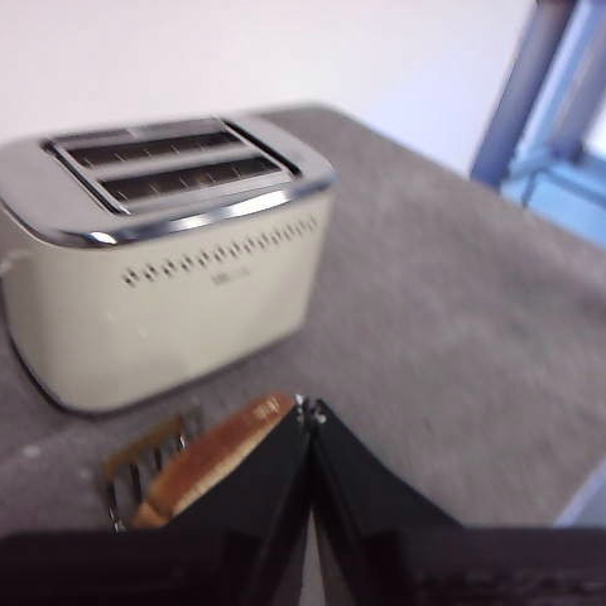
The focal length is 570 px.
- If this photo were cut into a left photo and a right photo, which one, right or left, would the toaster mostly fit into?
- Left
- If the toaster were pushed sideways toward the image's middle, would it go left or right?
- Right
